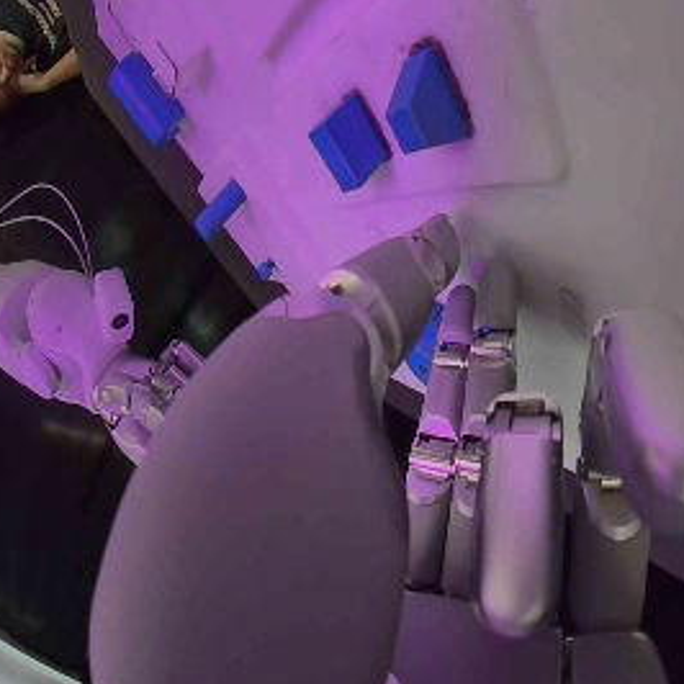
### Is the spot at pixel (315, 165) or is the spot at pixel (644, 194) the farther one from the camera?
The spot at pixel (315, 165)

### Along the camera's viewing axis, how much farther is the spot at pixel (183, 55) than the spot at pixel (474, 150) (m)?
0.066 metres

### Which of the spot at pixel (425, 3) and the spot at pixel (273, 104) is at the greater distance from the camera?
The spot at pixel (273, 104)

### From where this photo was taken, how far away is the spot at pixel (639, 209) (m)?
0.067 metres

